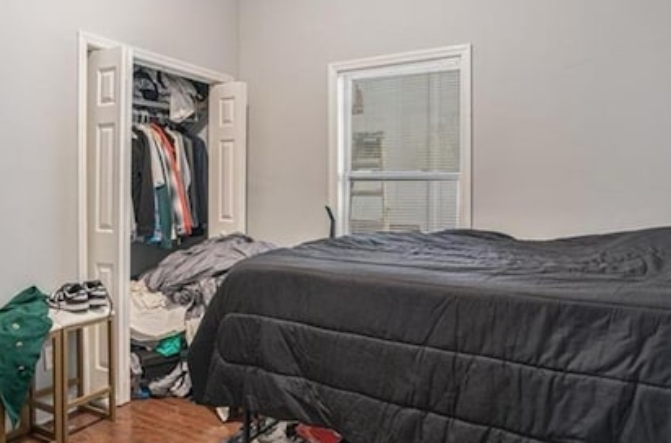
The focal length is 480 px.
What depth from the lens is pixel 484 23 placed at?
2887mm

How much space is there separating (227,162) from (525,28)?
7.35 feet

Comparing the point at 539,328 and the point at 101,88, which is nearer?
the point at 539,328

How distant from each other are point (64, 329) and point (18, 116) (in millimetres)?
1075

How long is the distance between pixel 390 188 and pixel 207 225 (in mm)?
1438

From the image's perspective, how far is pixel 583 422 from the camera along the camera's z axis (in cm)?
126

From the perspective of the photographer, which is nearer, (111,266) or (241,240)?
(111,266)

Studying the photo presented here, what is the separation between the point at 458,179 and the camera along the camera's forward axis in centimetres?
308

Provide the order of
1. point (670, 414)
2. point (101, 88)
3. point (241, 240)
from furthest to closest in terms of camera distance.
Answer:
point (241, 240), point (101, 88), point (670, 414)

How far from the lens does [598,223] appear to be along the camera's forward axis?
2.68 m

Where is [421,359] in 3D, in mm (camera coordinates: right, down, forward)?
(253, 403, 1477)

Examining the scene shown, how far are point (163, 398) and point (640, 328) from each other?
249 cm

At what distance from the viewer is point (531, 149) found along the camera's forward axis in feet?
9.24

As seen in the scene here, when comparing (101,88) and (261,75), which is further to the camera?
(261,75)

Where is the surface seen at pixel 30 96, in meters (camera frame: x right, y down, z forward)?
(-1.56, -0.64, 2.34)

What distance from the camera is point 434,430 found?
146 centimetres

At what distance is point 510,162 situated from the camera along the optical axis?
289 centimetres

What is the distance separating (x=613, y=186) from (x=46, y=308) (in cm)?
296

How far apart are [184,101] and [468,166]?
210 cm

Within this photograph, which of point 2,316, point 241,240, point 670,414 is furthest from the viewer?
point 241,240

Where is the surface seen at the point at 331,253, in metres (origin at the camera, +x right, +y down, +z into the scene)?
(-0.02, 0.13, 2.03)

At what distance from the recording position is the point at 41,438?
2320 millimetres

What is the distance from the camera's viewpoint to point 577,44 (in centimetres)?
265
